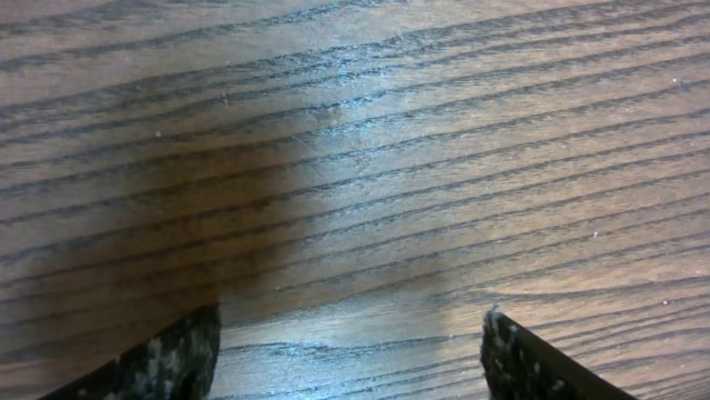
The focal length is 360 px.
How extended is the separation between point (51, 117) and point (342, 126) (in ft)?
0.229

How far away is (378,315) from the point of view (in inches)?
4.33

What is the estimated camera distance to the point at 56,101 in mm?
84

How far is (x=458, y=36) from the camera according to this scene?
0.342 ft

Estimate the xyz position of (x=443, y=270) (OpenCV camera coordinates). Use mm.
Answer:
(27, 22, 113)

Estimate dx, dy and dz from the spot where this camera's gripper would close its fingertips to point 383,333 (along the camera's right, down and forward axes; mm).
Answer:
(9, 7, 16)

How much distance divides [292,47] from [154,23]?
0.033m

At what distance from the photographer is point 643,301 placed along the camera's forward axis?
0.135 metres

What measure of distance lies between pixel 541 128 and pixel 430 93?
0.131 ft

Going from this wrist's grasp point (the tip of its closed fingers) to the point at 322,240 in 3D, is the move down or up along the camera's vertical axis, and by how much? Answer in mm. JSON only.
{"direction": "up", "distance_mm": 22}

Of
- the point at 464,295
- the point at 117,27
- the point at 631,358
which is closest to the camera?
the point at 117,27

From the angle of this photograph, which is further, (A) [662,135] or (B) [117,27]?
(A) [662,135]

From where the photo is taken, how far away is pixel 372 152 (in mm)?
103

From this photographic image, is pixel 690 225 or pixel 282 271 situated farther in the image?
pixel 690 225

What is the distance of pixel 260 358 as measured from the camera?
103mm

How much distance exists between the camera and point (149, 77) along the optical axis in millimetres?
87

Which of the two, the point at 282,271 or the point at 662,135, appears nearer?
the point at 282,271

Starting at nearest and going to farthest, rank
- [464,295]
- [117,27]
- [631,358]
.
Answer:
[117,27]
[464,295]
[631,358]

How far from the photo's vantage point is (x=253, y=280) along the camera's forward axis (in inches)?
3.93

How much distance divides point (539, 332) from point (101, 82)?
5.95 inches

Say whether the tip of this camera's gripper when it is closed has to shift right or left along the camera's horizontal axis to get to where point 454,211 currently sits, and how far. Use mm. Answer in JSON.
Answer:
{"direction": "right", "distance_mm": 31}

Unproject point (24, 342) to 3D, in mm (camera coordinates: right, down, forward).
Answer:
(-82, 35, 89)

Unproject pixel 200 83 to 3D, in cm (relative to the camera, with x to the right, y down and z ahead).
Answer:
(-3.9, -2.9, 9.0)

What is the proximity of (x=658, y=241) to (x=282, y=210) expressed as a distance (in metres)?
0.137

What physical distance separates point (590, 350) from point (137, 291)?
0.153 metres

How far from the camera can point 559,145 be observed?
117mm

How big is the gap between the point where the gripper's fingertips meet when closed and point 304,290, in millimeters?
18
